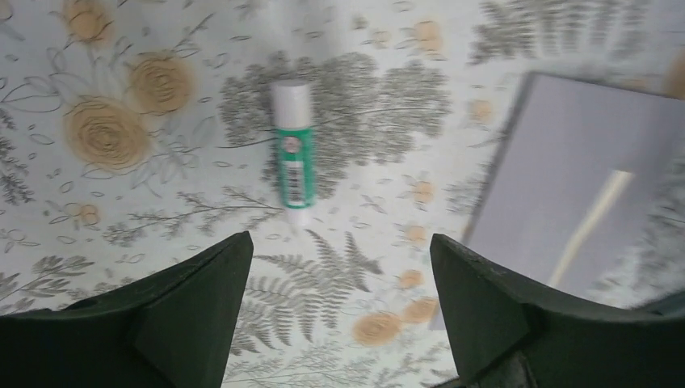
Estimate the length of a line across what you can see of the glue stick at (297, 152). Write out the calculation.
True span: about 2.0 cm
Endpoints: (277, 154), (314, 151)
Span in the image = sqrt((314 - 277)^2 + (154 - 151)^2) = 37 px
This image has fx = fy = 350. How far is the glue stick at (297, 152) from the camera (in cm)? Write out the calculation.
Distance = focal length * true span / span in the image = 350 * 2.0 / 37 = 18.9 cm
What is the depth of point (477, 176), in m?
0.237
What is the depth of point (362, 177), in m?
0.221
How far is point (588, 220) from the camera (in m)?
0.275
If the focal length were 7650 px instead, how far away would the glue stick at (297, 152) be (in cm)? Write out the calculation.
Distance = focal length * true span / span in the image = 7650 * 2.0 / 37 = 413.5 cm
